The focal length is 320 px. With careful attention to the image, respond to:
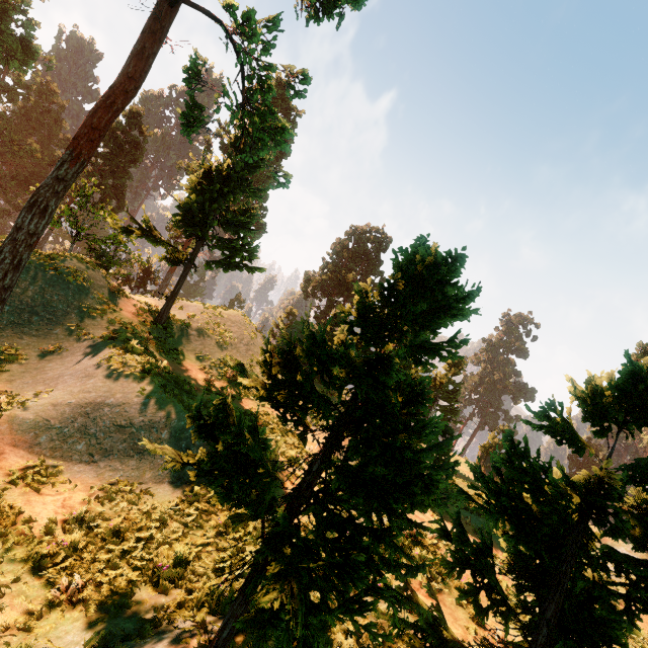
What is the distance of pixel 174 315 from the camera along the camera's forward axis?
18594 mm

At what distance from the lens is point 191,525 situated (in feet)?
25.2

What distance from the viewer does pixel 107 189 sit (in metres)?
38.7

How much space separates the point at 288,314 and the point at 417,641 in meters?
42.2

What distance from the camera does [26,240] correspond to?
945cm

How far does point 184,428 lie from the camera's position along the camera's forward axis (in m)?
9.71

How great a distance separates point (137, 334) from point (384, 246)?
37207 mm

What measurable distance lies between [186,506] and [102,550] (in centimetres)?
187

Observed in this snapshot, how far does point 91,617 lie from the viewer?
5.32m

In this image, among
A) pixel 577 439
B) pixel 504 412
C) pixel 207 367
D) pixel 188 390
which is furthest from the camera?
pixel 504 412

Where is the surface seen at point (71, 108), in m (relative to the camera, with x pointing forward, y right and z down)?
(79.25, -61.79, -52.63)

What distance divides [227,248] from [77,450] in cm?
1101

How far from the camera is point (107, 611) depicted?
545cm

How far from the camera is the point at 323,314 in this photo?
4091cm

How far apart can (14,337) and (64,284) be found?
3.08 meters

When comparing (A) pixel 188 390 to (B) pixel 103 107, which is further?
(A) pixel 188 390

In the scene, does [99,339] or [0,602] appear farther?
[99,339]

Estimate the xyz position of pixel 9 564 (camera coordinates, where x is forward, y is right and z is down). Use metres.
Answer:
(5.82, -5.65, 4.32)

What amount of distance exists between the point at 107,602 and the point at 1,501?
3439 mm

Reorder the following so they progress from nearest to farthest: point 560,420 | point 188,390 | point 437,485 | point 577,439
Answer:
point 437,485 < point 577,439 < point 560,420 < point 188,390

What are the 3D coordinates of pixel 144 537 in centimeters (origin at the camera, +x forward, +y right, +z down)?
(707, -392, 465)

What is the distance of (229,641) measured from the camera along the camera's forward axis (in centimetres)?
385

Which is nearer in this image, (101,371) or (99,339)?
(101,371)
